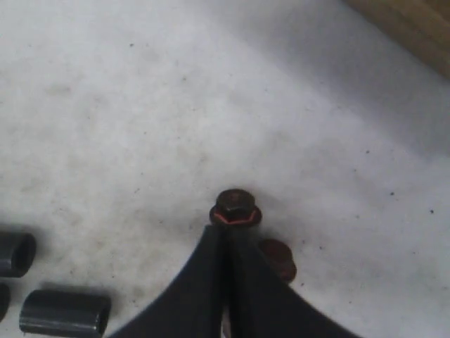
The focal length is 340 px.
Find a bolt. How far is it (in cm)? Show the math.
Pixel: (235, 208)
Opposite edges: (214, 205), (260, 210)
Size in pixels = sqrt((260 - 214)^2 + (210 - 205)^2) = 46 px
Real size ≈ 1.9 cm
Distance = focal length * real size / size in pixels = 340 * 1.9 / 46 = 14.0 cm
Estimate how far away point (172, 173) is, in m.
0.14
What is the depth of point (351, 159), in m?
0.14
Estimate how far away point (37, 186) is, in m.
0.15
